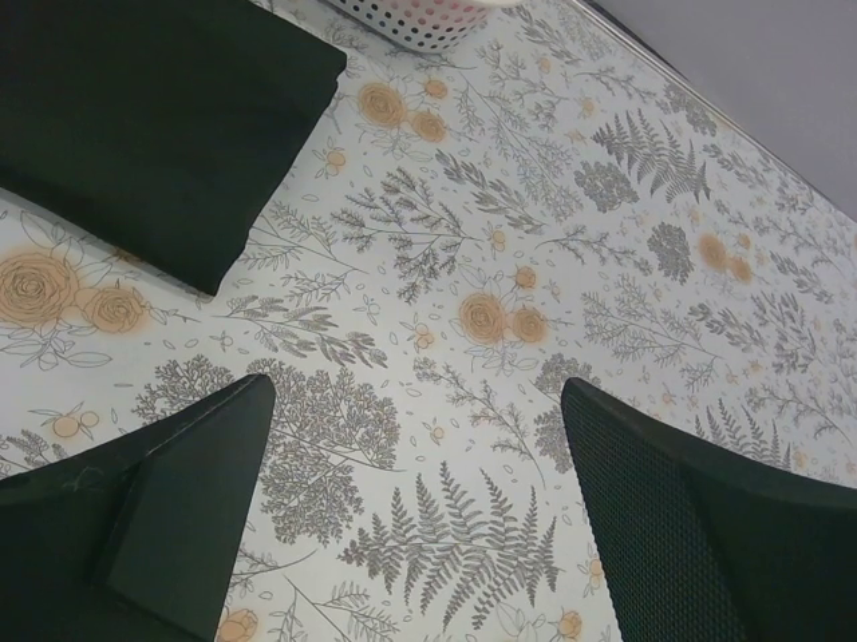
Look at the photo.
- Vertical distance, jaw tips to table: 18.7 cm
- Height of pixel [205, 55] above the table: 2.5 cm
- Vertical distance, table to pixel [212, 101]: 2.6 cm
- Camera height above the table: 32.4 cm
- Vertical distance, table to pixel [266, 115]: 2.6 cm
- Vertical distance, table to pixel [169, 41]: 2.3 cm
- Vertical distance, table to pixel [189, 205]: 2.8 cm
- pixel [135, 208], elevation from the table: 2.6 cm
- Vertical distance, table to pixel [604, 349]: 0.0 cm
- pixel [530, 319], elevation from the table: 0.0 cm
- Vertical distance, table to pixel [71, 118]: 2.6 cm
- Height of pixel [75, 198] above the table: 2.2 cm
